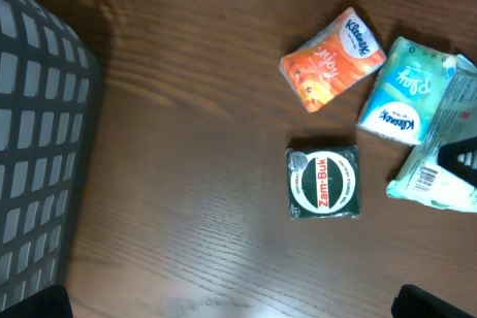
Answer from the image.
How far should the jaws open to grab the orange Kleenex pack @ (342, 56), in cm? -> 4.9
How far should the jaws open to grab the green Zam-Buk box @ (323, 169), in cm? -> 6.0
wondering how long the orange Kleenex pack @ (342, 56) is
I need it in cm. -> 7.4
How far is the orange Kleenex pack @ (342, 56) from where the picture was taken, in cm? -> 26.8
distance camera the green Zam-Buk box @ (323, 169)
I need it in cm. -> 29.3
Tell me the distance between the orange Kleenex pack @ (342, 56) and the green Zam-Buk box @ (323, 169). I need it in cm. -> 9.4
